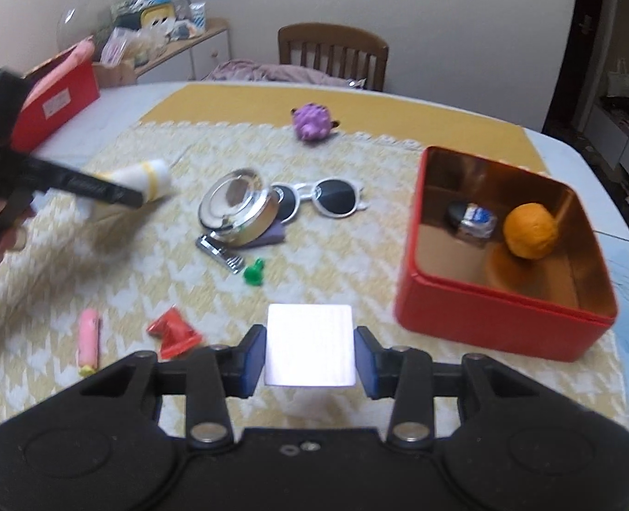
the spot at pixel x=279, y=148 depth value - 0.43 meters.
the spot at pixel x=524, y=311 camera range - 0.20 meters.
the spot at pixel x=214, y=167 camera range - 0.41 meters.
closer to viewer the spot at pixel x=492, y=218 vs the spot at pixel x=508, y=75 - The spot at pixel x=492, y=218.
